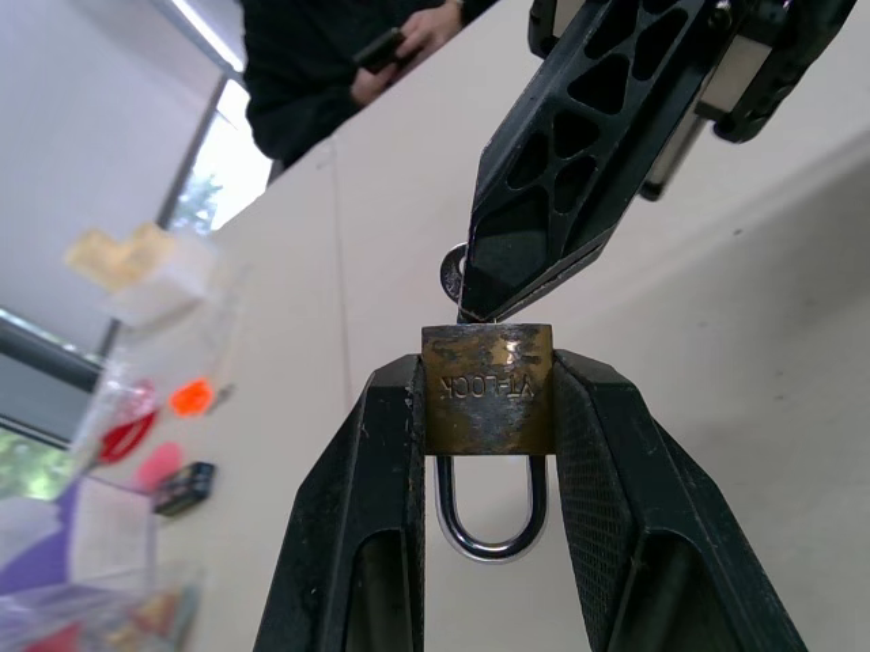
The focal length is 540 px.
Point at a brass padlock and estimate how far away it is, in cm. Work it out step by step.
Pixel: (487, 370)
Edges: (486, 323), (489, 454)
Apparent size = sqrt((489 - 486)**2 + (454 - 323)**2) = 131 px
Physical size ~ 2.3 cm
Depth = focal length * physical size / apparent size = 540 * 2.3 / 131 = 9.5 cm
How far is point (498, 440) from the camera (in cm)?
9.5
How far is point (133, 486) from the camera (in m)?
0.42
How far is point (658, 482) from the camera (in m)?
0.06
